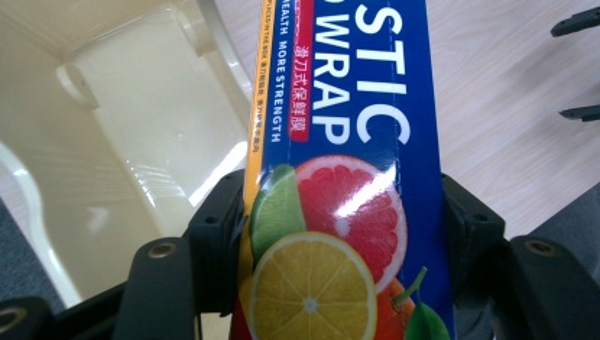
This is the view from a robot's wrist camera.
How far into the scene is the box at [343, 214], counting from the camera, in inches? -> Around 3.2 inches.
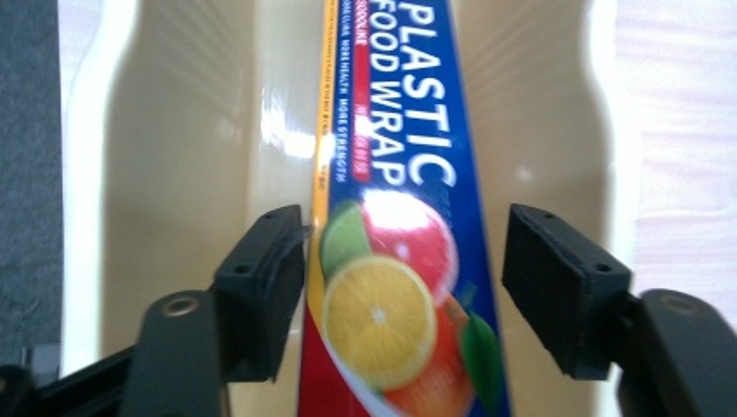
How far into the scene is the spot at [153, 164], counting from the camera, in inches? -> Around 5.2 inches.
